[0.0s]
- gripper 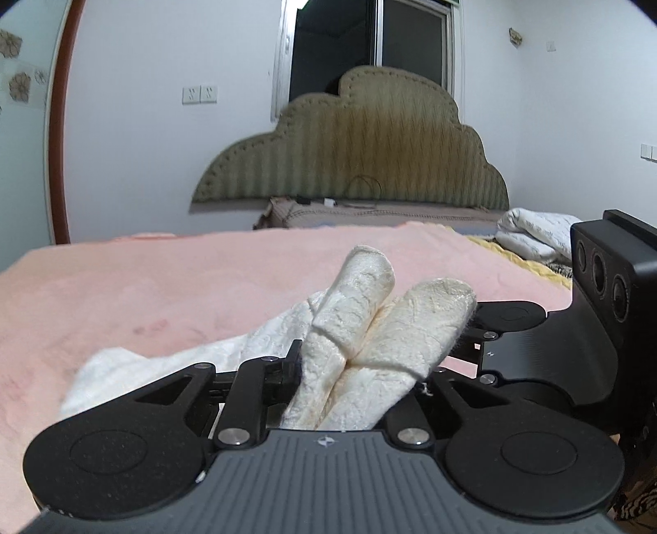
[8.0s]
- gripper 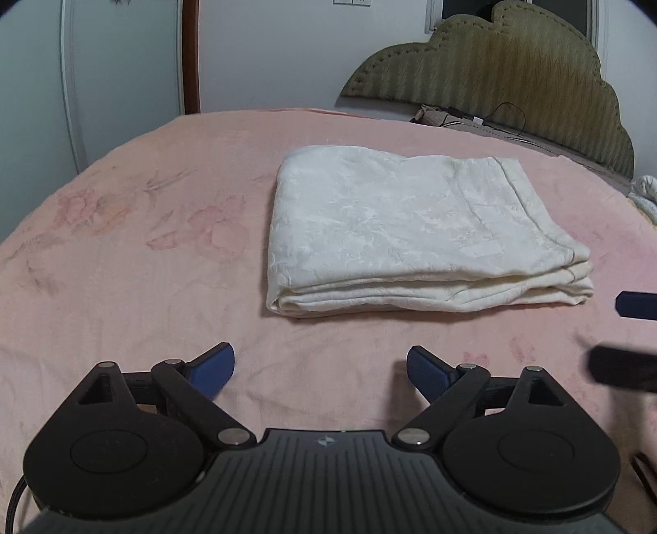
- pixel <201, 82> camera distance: 121 cm
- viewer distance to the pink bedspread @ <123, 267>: 19 cm
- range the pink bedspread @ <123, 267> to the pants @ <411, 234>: 21 cm
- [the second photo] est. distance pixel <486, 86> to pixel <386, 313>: 150 cm
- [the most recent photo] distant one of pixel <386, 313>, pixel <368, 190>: pixel <368, 190>
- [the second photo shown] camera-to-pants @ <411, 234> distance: 20 cm
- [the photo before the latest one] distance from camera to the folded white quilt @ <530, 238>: 88 cm
